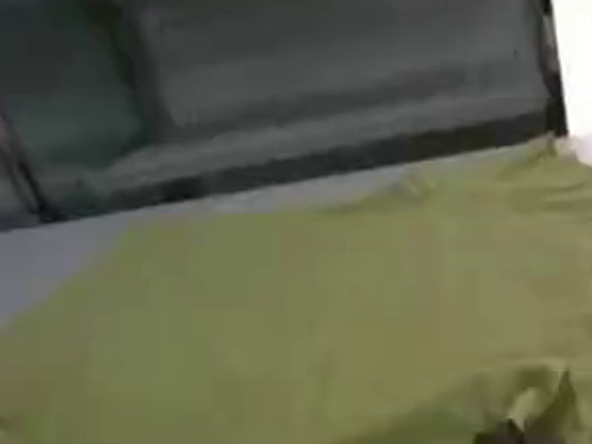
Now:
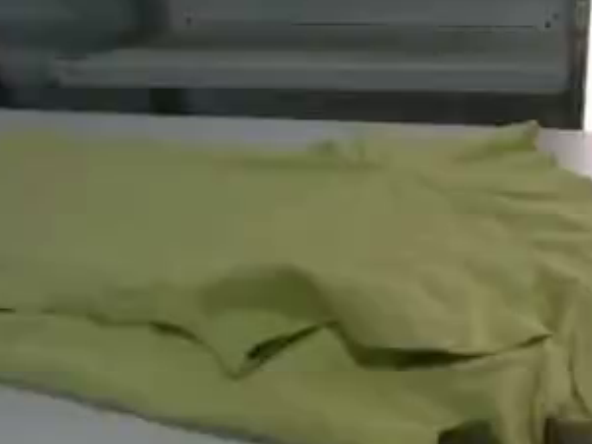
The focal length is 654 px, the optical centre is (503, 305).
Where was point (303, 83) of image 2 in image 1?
[313, 147]
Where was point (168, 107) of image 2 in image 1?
[182, 195]
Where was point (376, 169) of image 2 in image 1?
[438, 195]
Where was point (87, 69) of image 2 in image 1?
[115, 175]
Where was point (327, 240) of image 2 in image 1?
[428, 251]
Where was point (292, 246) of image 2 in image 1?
[403, 260]
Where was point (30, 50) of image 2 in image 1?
[63, 168]
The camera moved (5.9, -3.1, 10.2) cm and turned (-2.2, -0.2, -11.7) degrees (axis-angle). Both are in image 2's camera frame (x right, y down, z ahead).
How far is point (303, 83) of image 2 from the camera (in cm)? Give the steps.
Same point in image 1: (313, 147)
Lens distortion: small
Corrected for the turn = (313, 147) rotated by (2.2, 0.2, 11.7) degrees = (352, 85)
Disparity in x = 352 - 303 = 49 px
Pixels from centre = 352 - 503 = -151 px
Depth = (focal length * move right - pixels from centre * move ahead) / disparity = (654 * 5.9 - (-151) * 10.2) / 49 = (3858.6 - (-1540.2)) / 49 = 5398.8 / 49 = 110.2 cm
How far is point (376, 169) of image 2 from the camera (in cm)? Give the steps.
Same point in image 1: (438, 195)
Lens distortion: small
Corrected for the turn = (438, 195) rotated by (2.2, 0.2, 11.7) degrees = (466, 158)
Disparity in x = 466 - 376 = 90 px
Pixels from centre = 466 - 503 = -37 px
Depth = (focal length * move right - pixels from centre * move ahead) / disparity = (654 * 5.9 - (-37) * 10.2) / 90 = (3858.6 - (-377.4)) / 90 = 4236 / 90 = 47.1 cm
